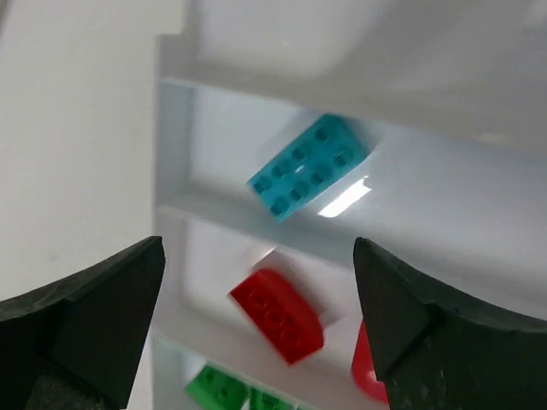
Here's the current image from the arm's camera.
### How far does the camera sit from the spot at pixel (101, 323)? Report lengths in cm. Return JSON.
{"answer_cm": 9.9}

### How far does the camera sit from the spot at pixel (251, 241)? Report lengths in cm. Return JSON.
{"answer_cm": 26.0}

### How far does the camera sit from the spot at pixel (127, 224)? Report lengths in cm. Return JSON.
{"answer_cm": 31.0}

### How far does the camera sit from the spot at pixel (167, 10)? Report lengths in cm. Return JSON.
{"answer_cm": 23.4}

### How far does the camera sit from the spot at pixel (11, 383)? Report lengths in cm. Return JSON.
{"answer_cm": 6.6}

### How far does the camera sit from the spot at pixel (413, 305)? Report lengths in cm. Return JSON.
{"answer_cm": 8.9}

